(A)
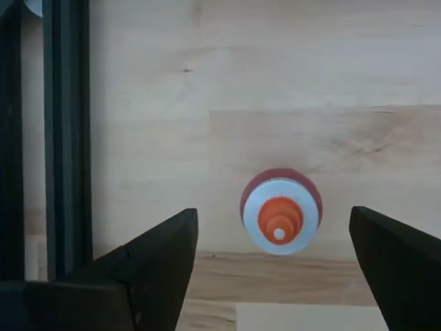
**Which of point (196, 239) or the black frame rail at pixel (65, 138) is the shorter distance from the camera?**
Point (196, 239)

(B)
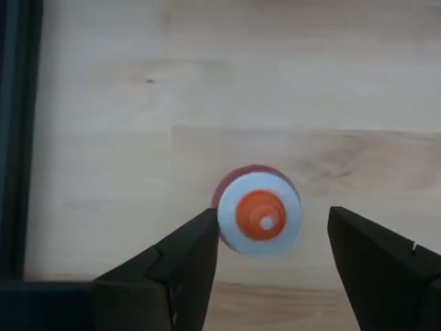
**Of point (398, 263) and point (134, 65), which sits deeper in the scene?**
Point (134, 65)

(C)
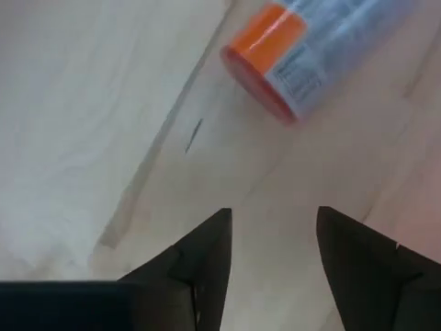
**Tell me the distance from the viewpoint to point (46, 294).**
3.6 cm

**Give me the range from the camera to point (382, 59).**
11.3 cm

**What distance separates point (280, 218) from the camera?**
12.4 cm

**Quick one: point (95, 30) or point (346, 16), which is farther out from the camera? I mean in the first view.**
Point (95, 30)

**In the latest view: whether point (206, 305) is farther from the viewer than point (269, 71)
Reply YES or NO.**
NO

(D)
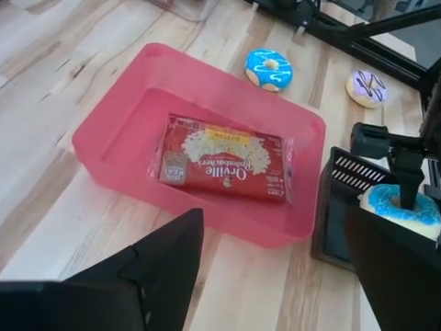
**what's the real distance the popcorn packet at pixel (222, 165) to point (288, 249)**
13.2 cm

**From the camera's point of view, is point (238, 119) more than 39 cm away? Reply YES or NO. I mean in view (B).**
NO

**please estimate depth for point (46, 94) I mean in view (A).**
21.6 cm

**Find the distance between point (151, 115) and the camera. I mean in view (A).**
21.9 cm

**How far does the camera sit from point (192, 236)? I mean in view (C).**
8.1 cm

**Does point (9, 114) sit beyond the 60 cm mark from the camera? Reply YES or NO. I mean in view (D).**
NO

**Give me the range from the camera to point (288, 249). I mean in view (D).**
35.7 cm

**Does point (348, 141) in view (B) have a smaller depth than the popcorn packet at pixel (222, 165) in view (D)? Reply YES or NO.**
YES

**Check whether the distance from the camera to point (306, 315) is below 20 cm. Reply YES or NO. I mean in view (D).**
NO

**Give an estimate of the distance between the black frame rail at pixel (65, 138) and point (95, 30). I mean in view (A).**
8.3 cm

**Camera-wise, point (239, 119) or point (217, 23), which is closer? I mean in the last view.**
Point (239, 119)

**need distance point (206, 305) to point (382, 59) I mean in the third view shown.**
11.0 cm

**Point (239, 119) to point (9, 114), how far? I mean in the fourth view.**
27.7 cm

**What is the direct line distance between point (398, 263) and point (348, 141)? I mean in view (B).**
13.9 cm

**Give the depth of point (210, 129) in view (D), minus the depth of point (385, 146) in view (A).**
21.7 cm

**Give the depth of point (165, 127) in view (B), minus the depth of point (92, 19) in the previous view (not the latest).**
7.5 cm

